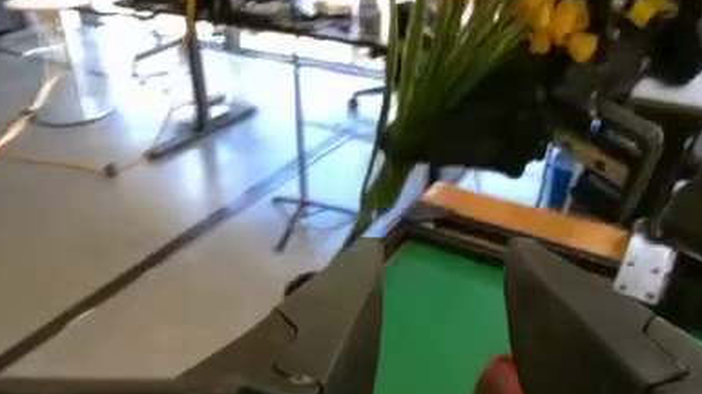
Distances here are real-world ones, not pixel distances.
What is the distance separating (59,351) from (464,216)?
150.6 cm

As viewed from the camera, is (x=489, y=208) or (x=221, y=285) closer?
(x=489, y=208)

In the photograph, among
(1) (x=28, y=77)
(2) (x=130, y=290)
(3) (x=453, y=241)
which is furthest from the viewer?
(1) (x=28, y=77)

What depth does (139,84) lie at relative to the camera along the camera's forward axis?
368.0 cm

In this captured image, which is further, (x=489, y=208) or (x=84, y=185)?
(x=84, y=185)

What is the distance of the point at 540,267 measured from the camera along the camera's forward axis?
8.9cm

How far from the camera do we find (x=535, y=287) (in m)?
0.087

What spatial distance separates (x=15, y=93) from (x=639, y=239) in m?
3.704

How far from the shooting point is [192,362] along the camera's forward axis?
5.899ft

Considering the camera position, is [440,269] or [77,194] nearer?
[440,269]

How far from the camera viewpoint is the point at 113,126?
3.198 m

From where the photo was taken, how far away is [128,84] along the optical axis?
3676 millimetres

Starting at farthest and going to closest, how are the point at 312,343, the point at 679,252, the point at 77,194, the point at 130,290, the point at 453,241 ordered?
the point at 77,194, the point at 130,290, the point at 453,241, the point at 679,252, the point at 312,343

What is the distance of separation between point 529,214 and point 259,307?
1.319 m

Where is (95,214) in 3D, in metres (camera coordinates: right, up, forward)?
(-1.034, -0.067, 2.486)

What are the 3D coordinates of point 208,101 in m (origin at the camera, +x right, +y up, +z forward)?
(-0.766, 0.524, 3.249)

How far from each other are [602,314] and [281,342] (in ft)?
0.130

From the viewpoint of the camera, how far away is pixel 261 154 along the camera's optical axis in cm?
293.9

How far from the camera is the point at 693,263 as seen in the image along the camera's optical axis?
25.45 inches

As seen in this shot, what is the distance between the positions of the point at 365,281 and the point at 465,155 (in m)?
0.213

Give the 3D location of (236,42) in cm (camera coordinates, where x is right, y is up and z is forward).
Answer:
(-78.3, 106.3, 407.2)

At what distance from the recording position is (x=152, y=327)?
6.345ft

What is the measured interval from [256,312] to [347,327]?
196.6 cm
